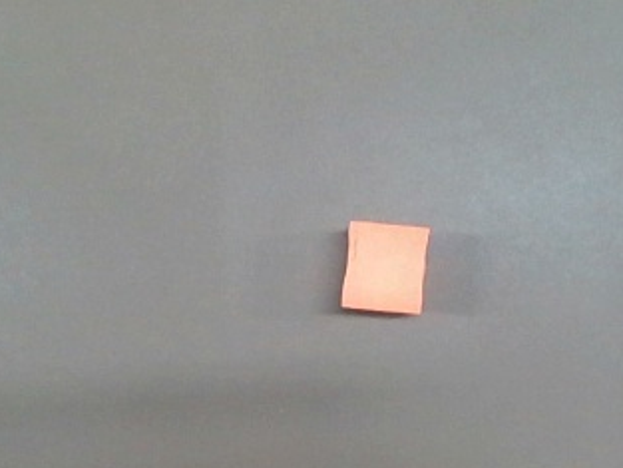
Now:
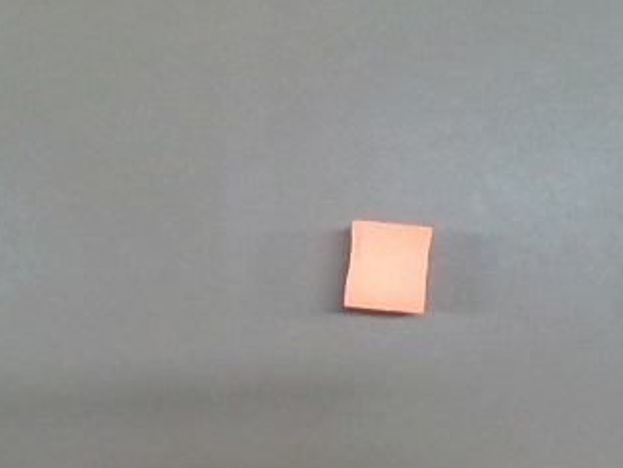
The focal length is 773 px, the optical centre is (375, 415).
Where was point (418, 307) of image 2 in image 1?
[416, 308]
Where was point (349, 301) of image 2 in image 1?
[346, 302]
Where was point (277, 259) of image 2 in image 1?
[275, 261]
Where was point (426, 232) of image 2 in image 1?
[424, 232]
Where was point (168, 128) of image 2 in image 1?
[165, 130]
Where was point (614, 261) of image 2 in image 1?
[611, 262]
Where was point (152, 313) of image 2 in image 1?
[150, 315]
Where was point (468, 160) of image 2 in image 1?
[465, 161]
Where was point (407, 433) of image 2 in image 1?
[405, 433]
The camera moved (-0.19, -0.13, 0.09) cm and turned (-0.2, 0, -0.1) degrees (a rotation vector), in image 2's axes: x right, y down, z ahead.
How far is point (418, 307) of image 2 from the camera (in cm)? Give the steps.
Match in image 1: (416, 308)
Lens distortion: small
Without the rotation = (416, 308) rotated by (0.2, 0, 0.1) degrees = (416, 305)
Shift in x = 416 - 418 = -2 px, too small to triangulate
Depth: about 57.6 cm
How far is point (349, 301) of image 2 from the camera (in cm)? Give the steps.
Match in image 1: (346, 302)
Lens distortion: small
Without the rotation = (346, 302) rotated by (0.2, 0, 0.1) degrees = (346, 299)
Shift in x = 346 - 349 = -3 px, too small to triangulate
Depth: about 57.8 cm
